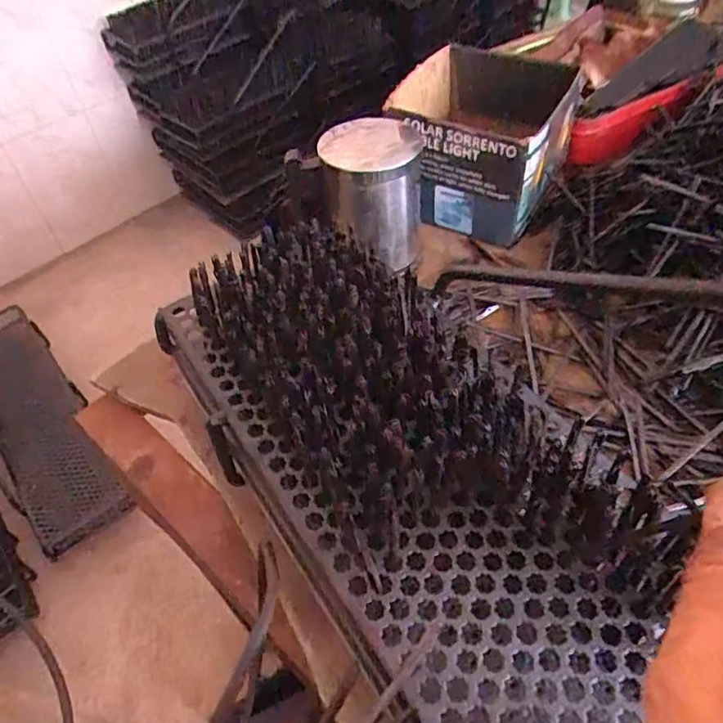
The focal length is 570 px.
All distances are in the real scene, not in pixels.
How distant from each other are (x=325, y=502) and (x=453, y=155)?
1.113ft

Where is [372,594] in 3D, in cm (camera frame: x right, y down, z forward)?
(0.5, 9.6, 23.7)

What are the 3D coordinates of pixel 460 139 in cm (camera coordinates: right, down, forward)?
(8.1, -18.1, 46.8)

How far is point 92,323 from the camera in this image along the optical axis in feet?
4.438

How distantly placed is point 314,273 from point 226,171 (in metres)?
1.217

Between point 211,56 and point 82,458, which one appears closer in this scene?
point 82,458

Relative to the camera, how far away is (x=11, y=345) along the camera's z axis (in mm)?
1240

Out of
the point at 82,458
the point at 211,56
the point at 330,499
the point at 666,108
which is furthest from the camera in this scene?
the point at 211,56

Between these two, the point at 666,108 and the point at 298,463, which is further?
the point at 666,108

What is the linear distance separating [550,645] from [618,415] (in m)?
0.205

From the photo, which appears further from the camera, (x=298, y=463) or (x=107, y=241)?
(x=107, y=241)

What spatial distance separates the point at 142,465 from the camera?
41.1cm

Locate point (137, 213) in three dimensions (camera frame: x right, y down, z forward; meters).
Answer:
(-0.602, -0.400, 1.543)

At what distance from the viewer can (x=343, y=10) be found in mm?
1424

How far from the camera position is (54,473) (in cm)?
115.7

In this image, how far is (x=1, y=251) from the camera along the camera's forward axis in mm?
1354

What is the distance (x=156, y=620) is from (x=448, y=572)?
30.40 inches

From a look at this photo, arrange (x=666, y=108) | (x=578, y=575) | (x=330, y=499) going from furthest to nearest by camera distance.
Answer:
1. (x=666, y=108)
2. (x=330, y=499)
3. (x=578, y=575)

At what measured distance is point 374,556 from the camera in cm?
24.7

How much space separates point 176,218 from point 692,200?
4.471 ft

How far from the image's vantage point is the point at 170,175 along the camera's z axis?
151.0 centimetres

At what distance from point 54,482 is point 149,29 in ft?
3.057

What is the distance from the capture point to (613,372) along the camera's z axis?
41.3cm
